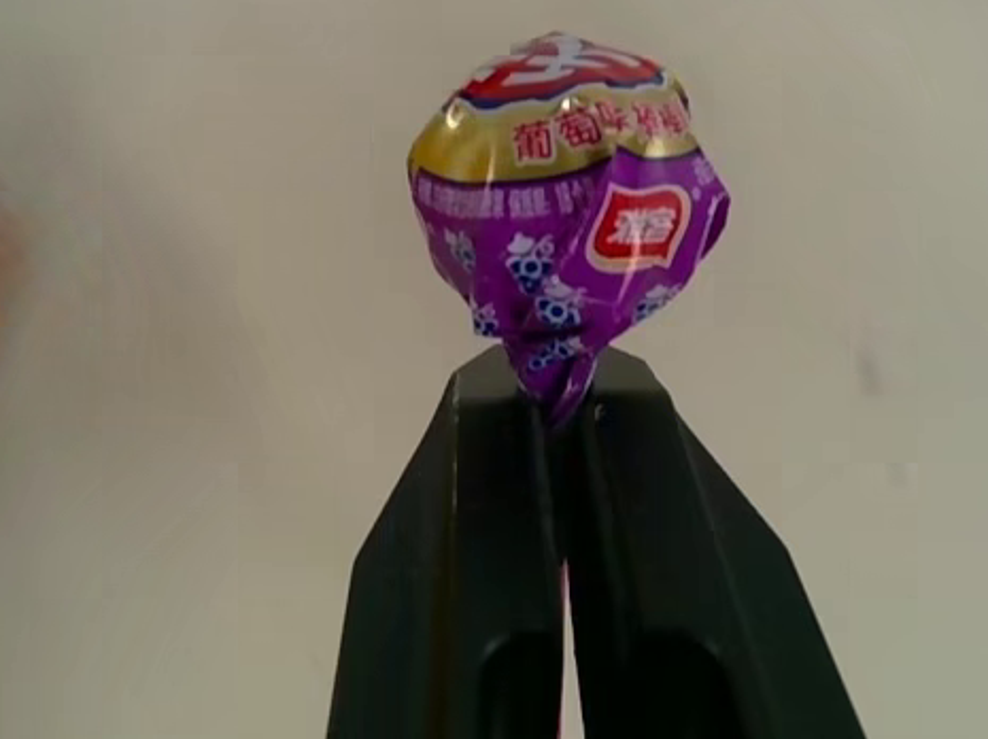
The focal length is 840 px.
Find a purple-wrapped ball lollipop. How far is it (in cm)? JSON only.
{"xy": [568, 215], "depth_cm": 7.7}
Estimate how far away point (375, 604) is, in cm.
6.5
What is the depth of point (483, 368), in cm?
8.6
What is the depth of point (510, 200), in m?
0.078
